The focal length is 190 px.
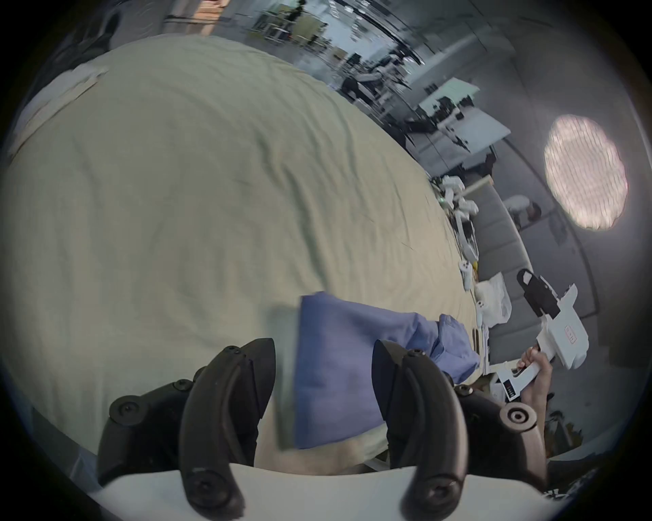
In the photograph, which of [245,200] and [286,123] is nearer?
[245,200]

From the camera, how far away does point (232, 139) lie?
0.680 ft

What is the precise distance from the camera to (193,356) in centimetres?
11.2

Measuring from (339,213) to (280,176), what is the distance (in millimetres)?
102

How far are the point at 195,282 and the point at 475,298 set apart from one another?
3.466 ft

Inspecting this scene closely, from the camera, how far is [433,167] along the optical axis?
2.553m

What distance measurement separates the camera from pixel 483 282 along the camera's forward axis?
817 millimetres

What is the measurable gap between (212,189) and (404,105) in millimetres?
4527

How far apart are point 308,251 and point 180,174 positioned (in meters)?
0.169

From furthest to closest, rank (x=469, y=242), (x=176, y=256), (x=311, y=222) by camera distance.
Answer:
(x=469, y=242) > (x=311, y=222) > (x=176, y=256)

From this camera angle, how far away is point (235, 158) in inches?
7.91

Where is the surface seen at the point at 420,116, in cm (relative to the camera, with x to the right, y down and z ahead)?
(131.1, -201.1, 196.2)

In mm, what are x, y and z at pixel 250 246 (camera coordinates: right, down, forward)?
(-74, -14, 178)

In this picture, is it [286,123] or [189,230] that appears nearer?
[189,230]

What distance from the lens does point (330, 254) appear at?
0.240m

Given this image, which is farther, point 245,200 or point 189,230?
point 245,200

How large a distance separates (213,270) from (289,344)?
0.314 feet

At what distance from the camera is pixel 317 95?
18.81 inches

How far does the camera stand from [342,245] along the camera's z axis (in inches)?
10.26

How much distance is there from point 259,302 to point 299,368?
2.84 inches

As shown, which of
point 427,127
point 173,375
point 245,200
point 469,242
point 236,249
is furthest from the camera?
point 427,127

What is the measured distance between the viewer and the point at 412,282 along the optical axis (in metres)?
0.353

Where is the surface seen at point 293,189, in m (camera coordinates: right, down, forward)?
(-0.043, -0.095, 0.242)
